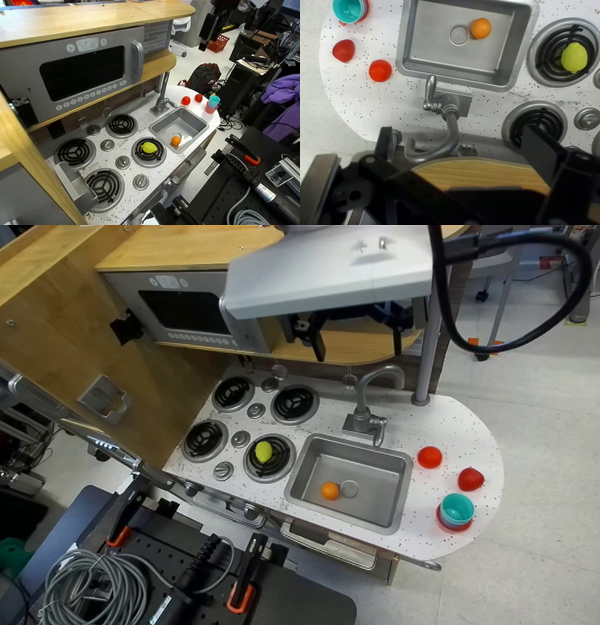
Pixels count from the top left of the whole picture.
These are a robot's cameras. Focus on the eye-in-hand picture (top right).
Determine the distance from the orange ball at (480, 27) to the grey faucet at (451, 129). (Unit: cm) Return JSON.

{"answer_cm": 23.2}

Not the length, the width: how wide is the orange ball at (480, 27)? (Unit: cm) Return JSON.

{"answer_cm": 4.1}

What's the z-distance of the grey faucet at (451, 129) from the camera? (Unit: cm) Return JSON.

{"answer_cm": 40.4}

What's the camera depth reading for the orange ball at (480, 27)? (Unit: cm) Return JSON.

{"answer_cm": 49.3}

